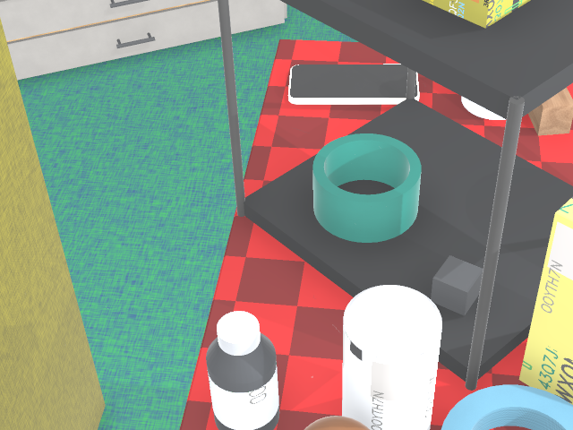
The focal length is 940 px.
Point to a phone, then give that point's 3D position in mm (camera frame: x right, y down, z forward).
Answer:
(349, 84), at (69, -142, 1031)

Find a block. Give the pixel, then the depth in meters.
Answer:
(554,115), 0.951 meters

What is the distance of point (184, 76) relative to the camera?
8.162 ft

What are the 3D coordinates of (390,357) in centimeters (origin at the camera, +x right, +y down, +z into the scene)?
(6.7, 9.3, 61.3)

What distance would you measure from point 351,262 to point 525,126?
281 mm

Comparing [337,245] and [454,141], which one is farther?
[454,141]

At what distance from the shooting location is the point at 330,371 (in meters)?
0.75

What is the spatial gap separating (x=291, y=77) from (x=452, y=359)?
0.42 metres

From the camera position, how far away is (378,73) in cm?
104.4

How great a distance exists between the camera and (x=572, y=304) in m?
0.66

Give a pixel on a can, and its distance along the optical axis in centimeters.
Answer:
(390,358), 61.3 centimeters

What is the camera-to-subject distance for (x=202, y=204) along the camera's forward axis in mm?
2110

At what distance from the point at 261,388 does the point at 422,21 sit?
0.906 ft

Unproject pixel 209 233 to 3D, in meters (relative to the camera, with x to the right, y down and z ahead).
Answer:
(-0.166, 0.040, 2.040)

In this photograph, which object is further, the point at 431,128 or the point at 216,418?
the point at 431,128

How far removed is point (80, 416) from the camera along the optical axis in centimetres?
157.4

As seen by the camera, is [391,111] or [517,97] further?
[391,111]

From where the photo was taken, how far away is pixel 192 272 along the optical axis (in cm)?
195.4

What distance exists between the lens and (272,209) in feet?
2.87

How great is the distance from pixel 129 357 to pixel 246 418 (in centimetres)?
114.5
